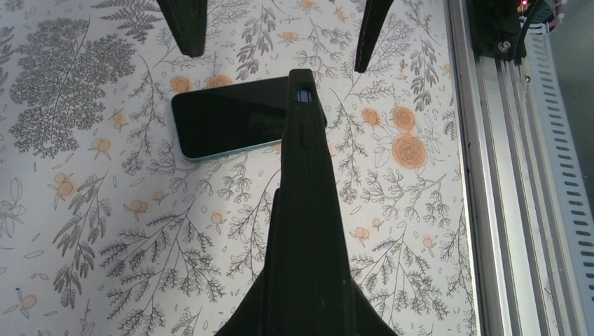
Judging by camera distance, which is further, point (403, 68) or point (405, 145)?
point (403, 68)

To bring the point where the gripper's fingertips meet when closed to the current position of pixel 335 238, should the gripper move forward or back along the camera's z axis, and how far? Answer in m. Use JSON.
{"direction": "back", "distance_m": 0.029}

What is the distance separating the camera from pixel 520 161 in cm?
34.4

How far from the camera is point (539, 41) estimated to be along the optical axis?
41.5 cm

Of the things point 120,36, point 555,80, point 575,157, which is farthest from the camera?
point 555,80

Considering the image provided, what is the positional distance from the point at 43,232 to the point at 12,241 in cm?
2.1

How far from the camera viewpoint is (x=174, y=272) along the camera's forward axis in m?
0.25

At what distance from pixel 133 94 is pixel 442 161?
1.078 ft

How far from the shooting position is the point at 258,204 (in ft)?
0.92

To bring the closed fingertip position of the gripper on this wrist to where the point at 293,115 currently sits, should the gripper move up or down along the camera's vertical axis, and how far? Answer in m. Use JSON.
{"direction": "up", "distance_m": 0.051}

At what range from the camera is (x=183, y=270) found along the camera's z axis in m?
0.25

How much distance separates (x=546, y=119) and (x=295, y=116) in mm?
411

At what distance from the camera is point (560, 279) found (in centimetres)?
30.0

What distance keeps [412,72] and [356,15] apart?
0.10 m

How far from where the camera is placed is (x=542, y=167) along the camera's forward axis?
1.127 feet

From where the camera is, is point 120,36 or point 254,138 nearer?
point 254,138

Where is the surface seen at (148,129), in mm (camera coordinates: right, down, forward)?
(-142, -36, 287)

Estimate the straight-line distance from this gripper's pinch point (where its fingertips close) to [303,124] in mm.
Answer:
48

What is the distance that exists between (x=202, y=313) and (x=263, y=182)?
122 millimetres

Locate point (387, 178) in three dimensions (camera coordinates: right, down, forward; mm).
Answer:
(91, 11, 312)

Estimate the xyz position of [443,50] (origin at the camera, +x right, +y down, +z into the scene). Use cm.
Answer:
(18.6, -15.0, 38.6)

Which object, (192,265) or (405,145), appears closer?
(192,265)

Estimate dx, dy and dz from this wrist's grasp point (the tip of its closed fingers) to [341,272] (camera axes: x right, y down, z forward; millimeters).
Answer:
(7, -13, -34)

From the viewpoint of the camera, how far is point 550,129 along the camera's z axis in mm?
366

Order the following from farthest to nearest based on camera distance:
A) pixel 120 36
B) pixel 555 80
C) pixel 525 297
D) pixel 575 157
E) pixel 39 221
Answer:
pixel 555 80 → pixel 575 157 → pixel 120 36 → pixel 525 297 → pixel 39 221

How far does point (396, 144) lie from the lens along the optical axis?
0.33 meters

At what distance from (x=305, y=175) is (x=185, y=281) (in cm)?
21.7
